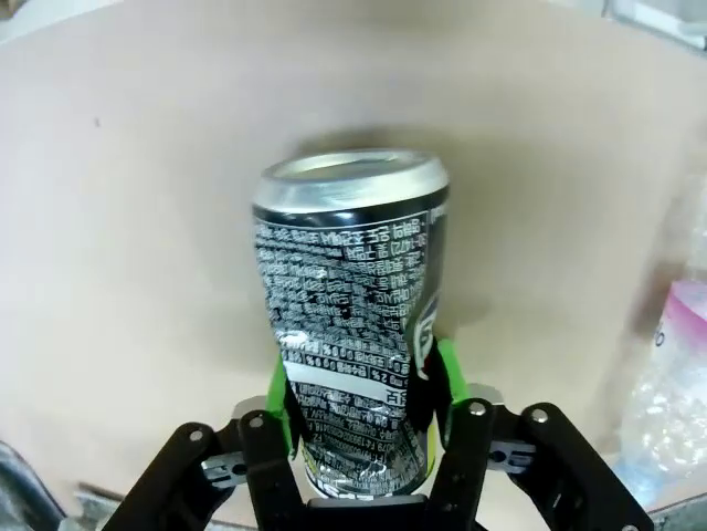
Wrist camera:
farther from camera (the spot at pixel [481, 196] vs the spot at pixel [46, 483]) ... The spot at pixel [46, 483].
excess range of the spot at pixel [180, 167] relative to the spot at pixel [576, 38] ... 3.0 cm.
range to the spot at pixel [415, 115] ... 11.4 cm.
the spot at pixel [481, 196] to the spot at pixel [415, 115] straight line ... 3.3 cm.
